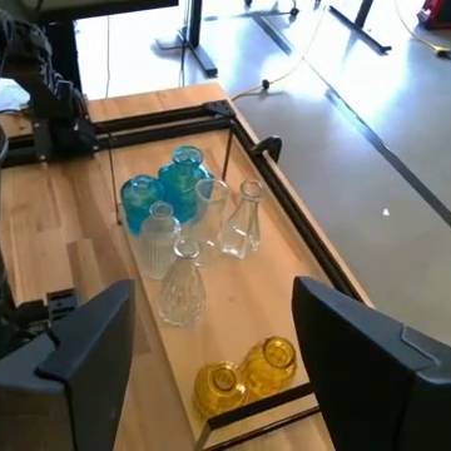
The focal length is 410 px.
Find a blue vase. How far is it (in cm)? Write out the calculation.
Location: (142, 189)
Opposite edges: (125, 217), (152, 177)
Apparent size = √((152 - 125)² + (217 - 177)²) = 48 px
True size ≈ 7.5 cm
Depth = focal length · true size / apparent size = 410 · 7.5 / 48 = 64.1 cm
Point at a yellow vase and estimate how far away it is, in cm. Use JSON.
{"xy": [221, 390], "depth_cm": 42.5}
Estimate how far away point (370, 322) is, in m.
0.077
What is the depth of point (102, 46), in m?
2.811
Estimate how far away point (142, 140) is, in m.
0.879
